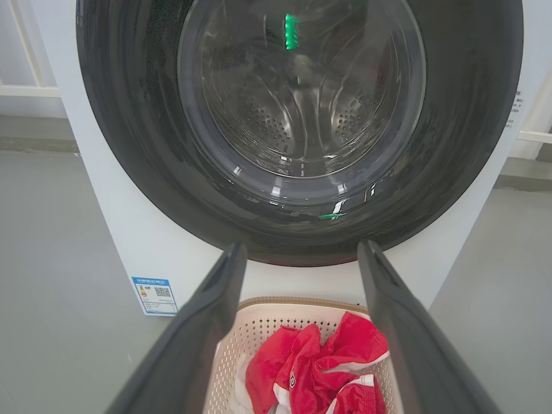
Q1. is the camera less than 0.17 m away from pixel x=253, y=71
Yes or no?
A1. no

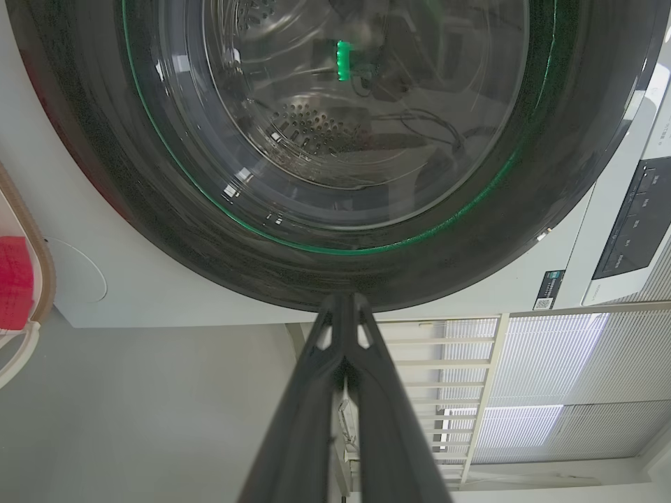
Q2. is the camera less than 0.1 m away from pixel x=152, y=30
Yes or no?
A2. no

